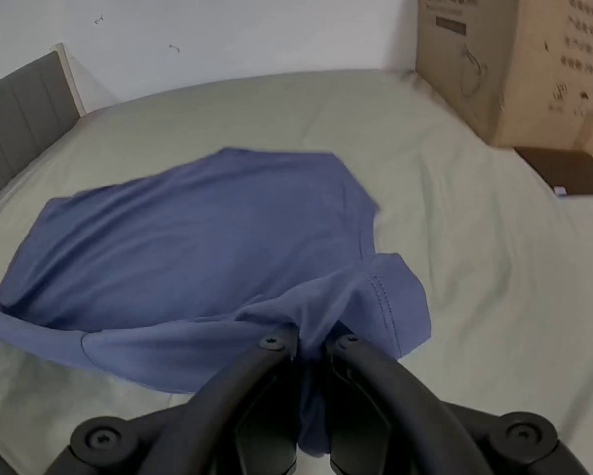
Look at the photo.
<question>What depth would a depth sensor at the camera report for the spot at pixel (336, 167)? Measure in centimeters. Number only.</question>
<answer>45.4</answer>
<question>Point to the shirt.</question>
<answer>(188, 232)</answer>
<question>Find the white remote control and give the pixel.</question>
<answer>No white remote control visible</answer>
